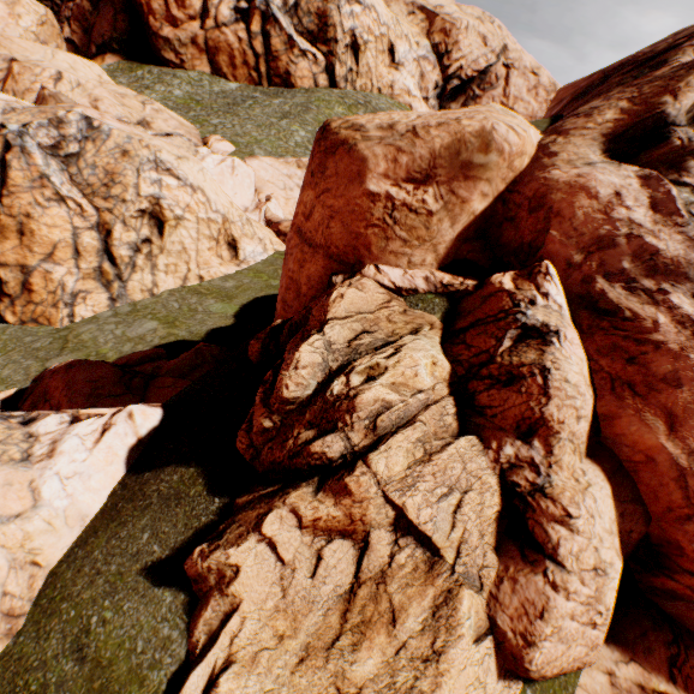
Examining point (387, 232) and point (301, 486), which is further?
point (387, 232)

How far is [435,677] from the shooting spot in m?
4.35

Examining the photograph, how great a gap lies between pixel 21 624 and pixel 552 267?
906 centimetres

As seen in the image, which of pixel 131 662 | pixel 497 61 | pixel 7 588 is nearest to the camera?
pixel 131 662

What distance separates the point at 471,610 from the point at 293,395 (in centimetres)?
344

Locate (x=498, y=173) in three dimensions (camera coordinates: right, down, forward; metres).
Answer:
(2.60, -2.98, 6.55)

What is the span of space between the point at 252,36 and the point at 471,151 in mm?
55162

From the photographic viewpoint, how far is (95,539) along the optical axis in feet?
18.9

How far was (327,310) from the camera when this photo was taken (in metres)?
6.06

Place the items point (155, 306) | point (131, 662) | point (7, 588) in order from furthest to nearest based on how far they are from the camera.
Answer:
point (155, 306), point (7, 588), point (131, 662)

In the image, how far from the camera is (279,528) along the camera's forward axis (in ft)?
16.0

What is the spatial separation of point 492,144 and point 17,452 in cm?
913

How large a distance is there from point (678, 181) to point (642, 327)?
2527 millimetres

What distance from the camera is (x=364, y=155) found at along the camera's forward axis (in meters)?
6.45

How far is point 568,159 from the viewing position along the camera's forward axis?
633 cm

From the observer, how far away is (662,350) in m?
5.29

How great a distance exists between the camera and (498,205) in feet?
22.4

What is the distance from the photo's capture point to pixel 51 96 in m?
24.4

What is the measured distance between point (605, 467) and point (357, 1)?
2516 inches

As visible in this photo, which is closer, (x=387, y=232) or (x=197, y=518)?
(x=197, y=518)

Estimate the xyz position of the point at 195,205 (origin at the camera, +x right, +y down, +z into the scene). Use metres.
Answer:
(-7.67, -7.12, 19.19)

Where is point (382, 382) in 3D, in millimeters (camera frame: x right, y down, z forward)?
(476, 475, 5205)

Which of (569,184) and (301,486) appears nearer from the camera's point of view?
(301,486)
